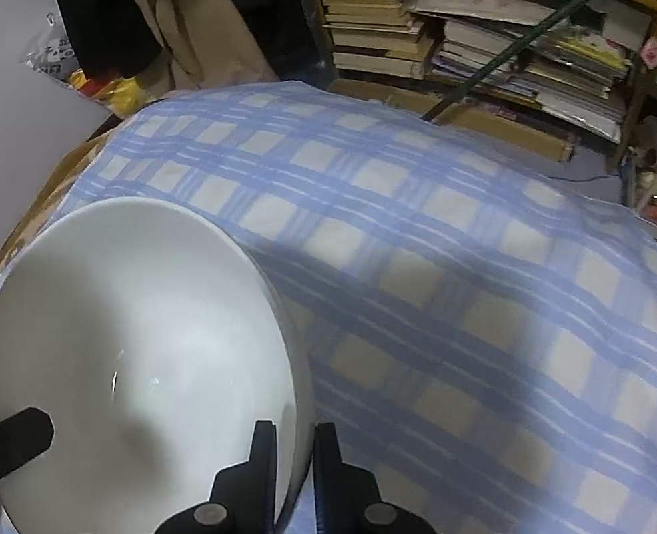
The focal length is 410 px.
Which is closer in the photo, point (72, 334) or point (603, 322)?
point (72, 334)

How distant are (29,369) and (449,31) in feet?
2.806

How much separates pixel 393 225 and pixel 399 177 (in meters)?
0.039

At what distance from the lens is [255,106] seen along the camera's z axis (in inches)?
13.40

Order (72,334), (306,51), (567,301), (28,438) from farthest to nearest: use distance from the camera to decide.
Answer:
(306,51)
(567,301)
(72,334)
(28,438)

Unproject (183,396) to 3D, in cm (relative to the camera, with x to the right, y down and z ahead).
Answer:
(-6.0, 5.3, 15.6)

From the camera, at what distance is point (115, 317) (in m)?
0.158

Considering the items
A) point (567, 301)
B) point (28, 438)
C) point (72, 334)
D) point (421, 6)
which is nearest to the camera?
point (28, 438)

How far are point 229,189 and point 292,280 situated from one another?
0.300 ft

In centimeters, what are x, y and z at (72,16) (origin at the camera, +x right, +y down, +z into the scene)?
(-51.8, -56.8, 63.4)

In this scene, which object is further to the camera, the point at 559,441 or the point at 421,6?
the point at 421,6

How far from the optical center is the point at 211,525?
6.5 cm

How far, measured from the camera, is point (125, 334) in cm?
16.0

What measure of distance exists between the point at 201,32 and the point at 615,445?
0.992m

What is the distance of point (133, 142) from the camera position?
0.360m

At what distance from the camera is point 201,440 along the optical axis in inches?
5.84

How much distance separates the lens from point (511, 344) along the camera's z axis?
0.636 feet

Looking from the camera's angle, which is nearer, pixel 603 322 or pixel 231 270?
pixel 231 270

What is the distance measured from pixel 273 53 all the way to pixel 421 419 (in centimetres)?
95.1

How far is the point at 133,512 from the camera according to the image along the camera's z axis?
134mm

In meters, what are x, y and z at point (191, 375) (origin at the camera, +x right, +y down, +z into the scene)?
(-0.056, 0.044, 0.157)

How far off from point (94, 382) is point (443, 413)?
0.164 metres

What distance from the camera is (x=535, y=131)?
77.1 centimetres
